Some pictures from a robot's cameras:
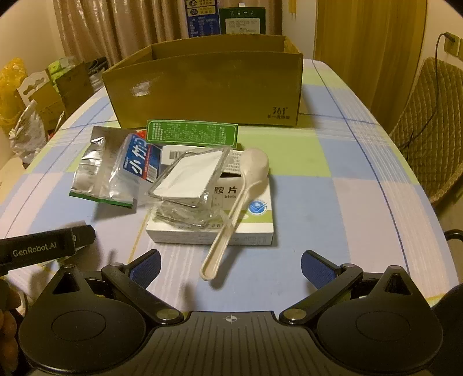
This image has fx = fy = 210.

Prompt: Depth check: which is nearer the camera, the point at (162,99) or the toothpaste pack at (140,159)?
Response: the toothpaste pack at (140,159)

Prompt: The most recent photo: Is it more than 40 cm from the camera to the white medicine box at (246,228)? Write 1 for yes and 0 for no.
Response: 0

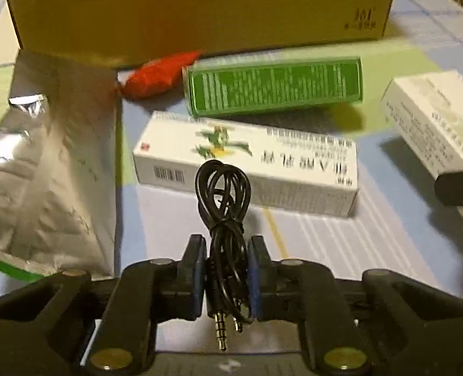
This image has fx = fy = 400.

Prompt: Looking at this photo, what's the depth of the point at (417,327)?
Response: ~6.9 cm

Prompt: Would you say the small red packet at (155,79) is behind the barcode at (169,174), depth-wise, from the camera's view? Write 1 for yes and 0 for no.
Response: 1

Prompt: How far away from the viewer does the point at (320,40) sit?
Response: ~34.3 cm

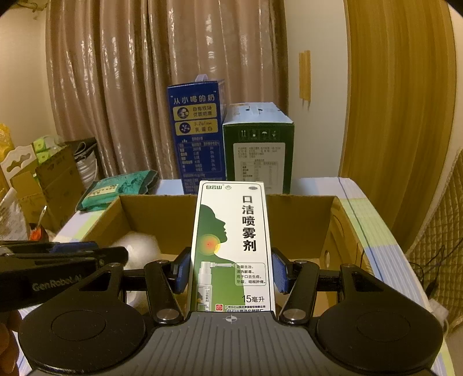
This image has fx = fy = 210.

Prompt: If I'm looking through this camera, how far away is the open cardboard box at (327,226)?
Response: ~28.8 cm

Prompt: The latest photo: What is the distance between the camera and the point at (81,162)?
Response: ~110.4 cm

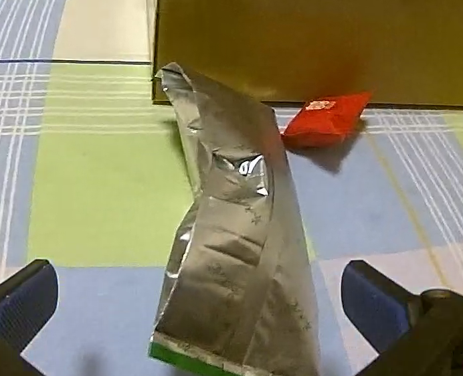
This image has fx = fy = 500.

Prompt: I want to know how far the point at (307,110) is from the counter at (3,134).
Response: ~18.8 cm

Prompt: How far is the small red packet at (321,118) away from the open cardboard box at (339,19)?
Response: ~6.1 cm

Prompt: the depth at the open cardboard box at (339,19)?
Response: ~28.8 cm

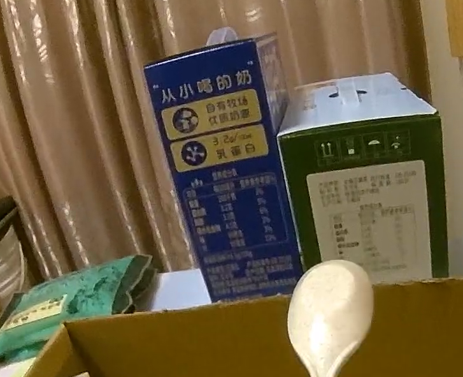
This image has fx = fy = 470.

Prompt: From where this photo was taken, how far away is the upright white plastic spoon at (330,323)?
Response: ~13.5 cm

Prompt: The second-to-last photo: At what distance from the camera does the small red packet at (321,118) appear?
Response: ~30.5 cm

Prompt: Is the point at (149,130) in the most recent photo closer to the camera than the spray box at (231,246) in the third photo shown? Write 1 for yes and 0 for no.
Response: 0

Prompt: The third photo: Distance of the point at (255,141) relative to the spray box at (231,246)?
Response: ~27.6 cm

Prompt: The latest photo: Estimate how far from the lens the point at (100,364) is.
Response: ~31.7 cm

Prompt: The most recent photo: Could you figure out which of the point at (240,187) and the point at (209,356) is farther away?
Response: the point at (240,187)

